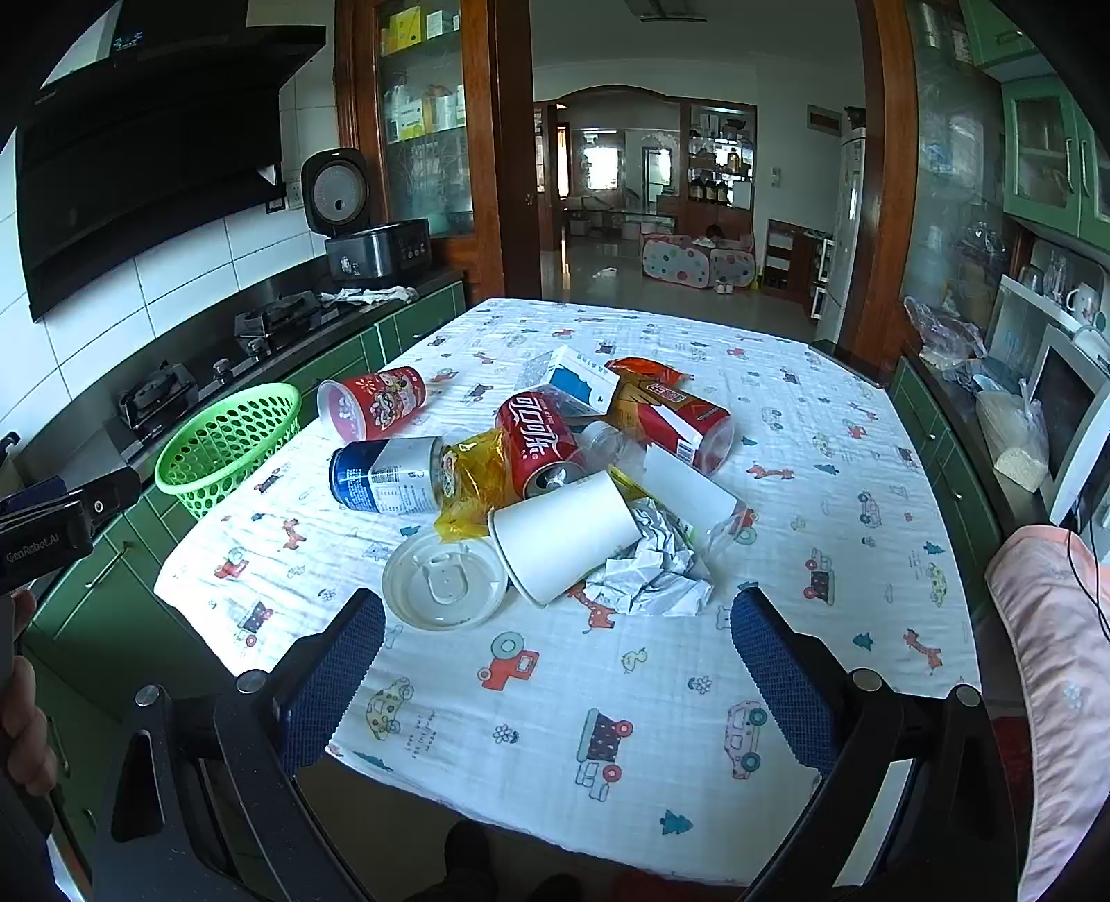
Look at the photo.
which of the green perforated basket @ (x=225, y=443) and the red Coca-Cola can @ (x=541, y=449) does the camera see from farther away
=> green perforated basket
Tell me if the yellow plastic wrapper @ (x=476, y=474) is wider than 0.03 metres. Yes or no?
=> yes
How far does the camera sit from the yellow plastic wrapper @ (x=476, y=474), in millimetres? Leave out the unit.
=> 332
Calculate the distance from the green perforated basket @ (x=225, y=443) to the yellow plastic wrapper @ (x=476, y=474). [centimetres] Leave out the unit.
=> 58.1
